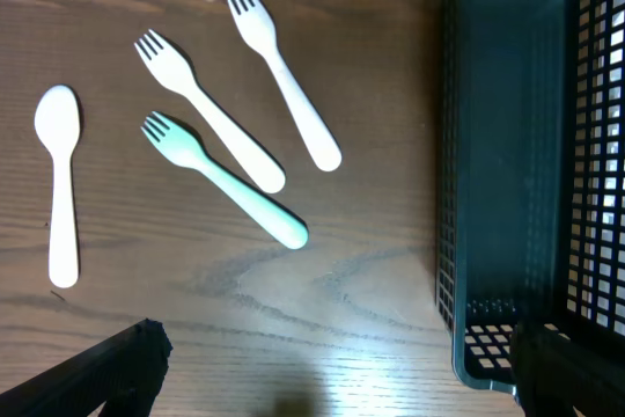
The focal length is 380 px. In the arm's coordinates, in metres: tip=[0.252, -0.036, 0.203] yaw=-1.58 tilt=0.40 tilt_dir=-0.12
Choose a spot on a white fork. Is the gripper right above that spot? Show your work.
White fork: pixel (168, 67)
Where the gripper would land: (321, 233)
Offset right in the picture: about -0.120 m
Offset up in the picture: about 0.130 m
Picture right, in the arm's axes = (cos(yaw), sin(yaw)) = (cos(-1.58), sin(-1.58)) = (-0.009, -1.000)
Picture up, in the arm's axes = (-sin(yaw), cos(yaw)) = (1.000, -0.009)
Move = offset right * picture right + offset up * picture up = -0.120 * (-0.009, -1.000) + 0.130 * (1.000, -0.009) = (0.131, 0.119) m
Goal = tip + move = (0.252, -0.036) + (0.131, 0.119) = (0.383, 0.083) m
Distance to move = sqrt(0.131^2 + 0.119^2) = 0.177 m
Lined up (within 0.02 m)? 0.177 >= 0.02, so no
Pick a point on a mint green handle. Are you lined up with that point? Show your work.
Mint green handle: pixel (287, 229)
Where the gripper would land: (321, 233)
Offset right in the picture: about -0.028 m
Offset up in the picture: about 0.004 m
Picture right, in the arm's axes = (cos(yaw), sin(yaw)) = (cos(-1.58), sin(-1.58)) = (-0.009, -1.000)
Picture up, in the arm's axes = (-sin(yaw), cos(yaw)) = (1.000, -0.009)
Move = offset right * picture right + offset up * picture up = -0.028 * (-0.009, -1.000) + 0.004 * (1.000, -0.009) = (0.004, 0.028) m
Goal = tip + move = (0.252, -0.036) + (0.004, 0.028) = (0.256, -0.008) m
Distance to move = sqrt(0.004^2 + 0.028^2) = 0.028 m
Lined up (within 0.02 m)? 0.028 >= 0.02, so no
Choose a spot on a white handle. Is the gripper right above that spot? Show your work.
White handle: pixel (251, 155)
Where the gripper would land: (321, 233)
Offset right in the picture: about -0.057 m
Offset up in the picture: about 0.062 m
Picture right, in the arm's axes = (cos(yaw), sin(yaw)) = (cos(-1.58), sin(-1.58)) = (-0.009, -1.000)
Picture up, in the arm's axes = (-sin(yaw), cos(yaw)) = (1.000, -0.009)
Move = offset right * picture right + offset up * picture up = -0.057 * (-0.009, -1.000) + 0.062 * (1.000, -0.009) = (0.063, 0.056) m
Goal = tip + move = (0.252, -0.036) + (0.063, 0.056) = (0.315, 0.020) m
Distance to move = sqrt(0.063^2 + 0.056^2) = 0.084 m
Lined up (within 0.02 m)? 0.084 >= 0.02, so no
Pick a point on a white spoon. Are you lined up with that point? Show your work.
White spoon: pixel (58, 116)
Where the gripper would land: (321, 233)
Offset right in the picture: about -0.207 m
Offset up in the picture: about 0.092 m
Picture right, in the arm's axes = (cos(yaw), sin(yaw)) = (cos(-1.58), sin(-1.58)) = (-0.009, -1.000)
Picture up, in the arm's axes = (-sin(yaw), cos(yaw)) = (1.000, -0.009)
Move = offset right * picture right + offset up * picture up = -0.207 * (-0.009, -1.000) + 0.092 * (1.000, -0.009) = (0.094, 0.206) m
Goal = tip + move = (0.252, -0.036) + (0.094, 0.206) = (0.346, 0.170) m
Distance to move = sqrt(0.094^2 + 0.206^2) = 0.226 m
Lined up (within 0.02 m)? 0.226 >= 0.02, so no
